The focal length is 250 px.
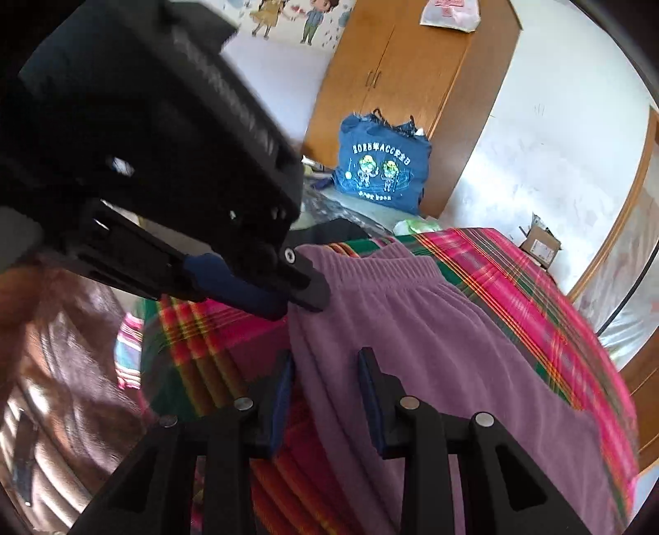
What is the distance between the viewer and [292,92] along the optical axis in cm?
111.5

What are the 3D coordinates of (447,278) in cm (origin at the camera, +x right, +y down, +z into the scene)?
(13.0, -1.2, 25.2)

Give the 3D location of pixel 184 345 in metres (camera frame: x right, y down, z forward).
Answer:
(-0.076, 0.030, 0.118)

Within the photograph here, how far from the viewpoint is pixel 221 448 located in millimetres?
54

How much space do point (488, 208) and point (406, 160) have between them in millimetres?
921

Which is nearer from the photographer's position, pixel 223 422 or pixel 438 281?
pixel 223 422

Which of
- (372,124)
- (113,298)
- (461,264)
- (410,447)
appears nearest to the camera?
(410,447)

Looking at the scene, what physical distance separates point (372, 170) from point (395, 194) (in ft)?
0.323

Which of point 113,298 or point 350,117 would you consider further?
point 350,117

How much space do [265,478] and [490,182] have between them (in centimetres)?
159.3

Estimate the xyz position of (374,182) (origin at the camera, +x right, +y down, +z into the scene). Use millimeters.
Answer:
(134, -300, 657)

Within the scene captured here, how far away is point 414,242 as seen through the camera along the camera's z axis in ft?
0.957

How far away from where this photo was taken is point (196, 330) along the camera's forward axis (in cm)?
12.7

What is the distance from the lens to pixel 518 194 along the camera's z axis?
1028 mm

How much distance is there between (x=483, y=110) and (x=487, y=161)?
315 millimetres

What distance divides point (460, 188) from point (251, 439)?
1.632m

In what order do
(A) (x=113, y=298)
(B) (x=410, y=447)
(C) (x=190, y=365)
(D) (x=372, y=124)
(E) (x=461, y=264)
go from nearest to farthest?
(B) (x=410, y=447)
(C) (x=190, y=365)
(E) (x=461, y=264)
(A) (x=113, y=298)
(D) (x=372, y=124)

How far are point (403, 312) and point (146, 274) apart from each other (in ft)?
0.449

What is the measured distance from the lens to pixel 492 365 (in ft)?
0.449

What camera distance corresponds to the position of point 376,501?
0.073 meters

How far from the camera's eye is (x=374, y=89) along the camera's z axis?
0.927 meters

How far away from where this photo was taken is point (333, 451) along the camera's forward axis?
0.089m
